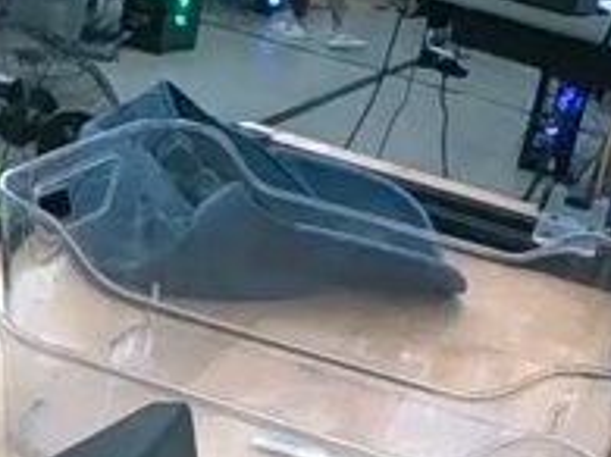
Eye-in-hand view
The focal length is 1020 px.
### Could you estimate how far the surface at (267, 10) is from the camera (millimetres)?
about 6157 millimetres

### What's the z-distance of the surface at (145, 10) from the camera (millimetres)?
about 5807 millimetres

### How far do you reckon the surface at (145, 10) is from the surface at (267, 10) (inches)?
about 29.6 inches

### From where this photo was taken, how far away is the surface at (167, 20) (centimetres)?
about 583.1 centimetres

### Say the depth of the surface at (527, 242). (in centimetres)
about 78.1 centimetres

